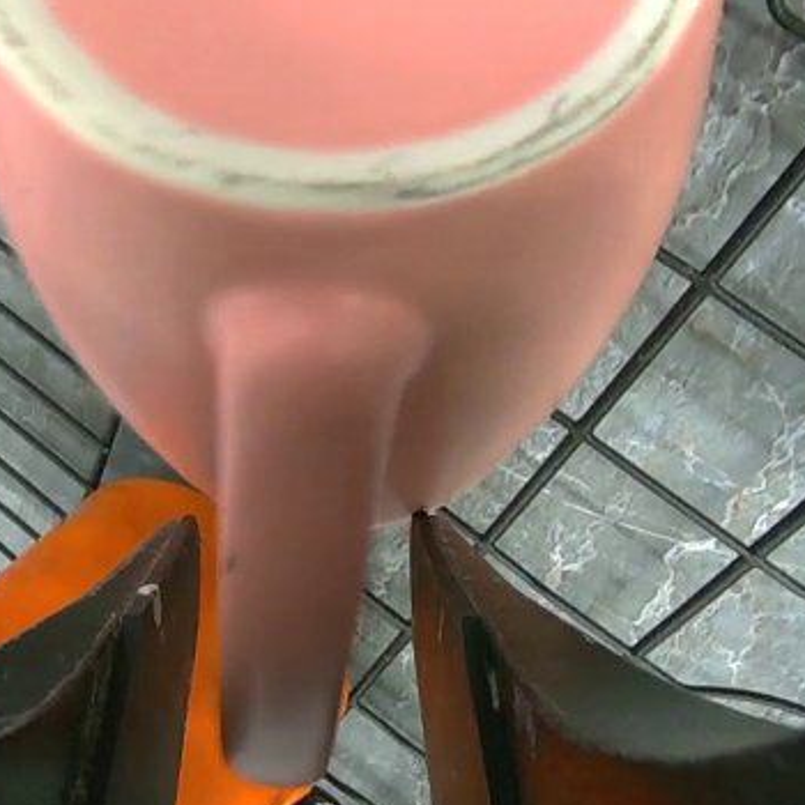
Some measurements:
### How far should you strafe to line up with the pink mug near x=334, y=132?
Right by 0.3 centimeters

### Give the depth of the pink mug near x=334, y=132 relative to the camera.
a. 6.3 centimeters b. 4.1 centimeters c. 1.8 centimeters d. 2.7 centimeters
a

